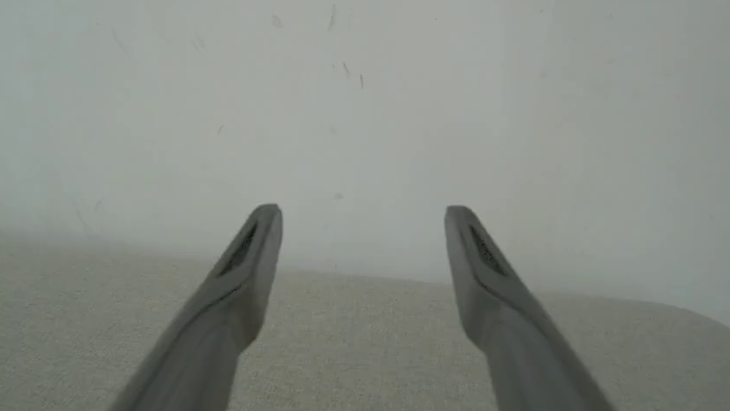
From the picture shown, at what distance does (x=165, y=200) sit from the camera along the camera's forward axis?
0.574 meters

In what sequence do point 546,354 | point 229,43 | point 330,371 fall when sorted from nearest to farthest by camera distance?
1. point 546,354
2. point 330,371
3. point 229,43

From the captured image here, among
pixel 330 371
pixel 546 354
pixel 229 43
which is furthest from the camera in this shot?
pixel 229 43

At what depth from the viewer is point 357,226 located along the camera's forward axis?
568 millimetres

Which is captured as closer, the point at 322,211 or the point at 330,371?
the point at 330,371

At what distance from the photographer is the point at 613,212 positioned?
1.756ft

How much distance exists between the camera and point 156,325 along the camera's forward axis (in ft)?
1.399

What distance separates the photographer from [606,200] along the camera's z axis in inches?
20.94

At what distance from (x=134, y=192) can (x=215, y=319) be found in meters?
0.570

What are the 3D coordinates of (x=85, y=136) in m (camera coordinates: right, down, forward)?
(-0.361, -0.090, 0.553)

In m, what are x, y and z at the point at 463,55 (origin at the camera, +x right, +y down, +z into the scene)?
(0.114, -0.174, 0.494)

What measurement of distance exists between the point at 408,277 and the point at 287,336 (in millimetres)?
211

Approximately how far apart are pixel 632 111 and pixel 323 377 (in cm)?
45.3

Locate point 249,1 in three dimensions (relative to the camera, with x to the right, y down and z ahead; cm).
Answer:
(-13.3, -23.6, 49.1)

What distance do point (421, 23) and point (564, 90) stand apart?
0.184 metres

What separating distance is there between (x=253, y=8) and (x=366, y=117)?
18.1 centimetres

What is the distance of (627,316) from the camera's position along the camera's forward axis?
18.12 inches

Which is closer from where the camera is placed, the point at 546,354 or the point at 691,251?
the point at 546,354

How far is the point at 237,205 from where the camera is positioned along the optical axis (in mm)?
569

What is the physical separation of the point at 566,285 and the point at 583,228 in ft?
0.265

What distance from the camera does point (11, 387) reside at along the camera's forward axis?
0.342m

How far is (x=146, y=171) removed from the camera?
22.16 inches

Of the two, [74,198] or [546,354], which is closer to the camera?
[546,354]
